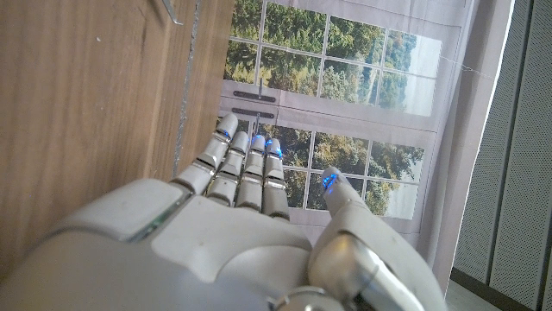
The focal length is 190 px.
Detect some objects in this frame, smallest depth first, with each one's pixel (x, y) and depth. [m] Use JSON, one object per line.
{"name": "window print curtain", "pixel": [391, 96], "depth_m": 0.630}
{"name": "grey perforated panel", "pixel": [473, 251], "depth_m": 1.157}

